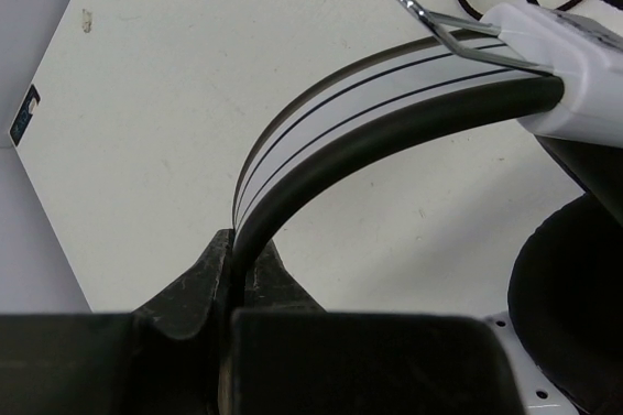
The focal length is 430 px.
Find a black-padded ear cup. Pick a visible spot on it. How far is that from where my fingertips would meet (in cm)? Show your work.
Where the fingertips would meet: at (246, 242), depth ~ 14.9 cm
Black-padded ear cup: at (565, 291), depth ~ 16.8 cm
Ahead = object depth - fingertip depth = 16.8 - 14.9 = 1.9 cm
Right of the fingertips ~ 12.5 cm
Down from the fingertips ~ 2.2 cm
Distance = sqrt(ahead**2 + right**2 + down**2) = sqrt(1.9**2 + 12.5**2 + 2.2**2) = 12.8 cm
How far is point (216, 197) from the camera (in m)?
0.451
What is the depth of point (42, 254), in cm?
64.4
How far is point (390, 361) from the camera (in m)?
0.032
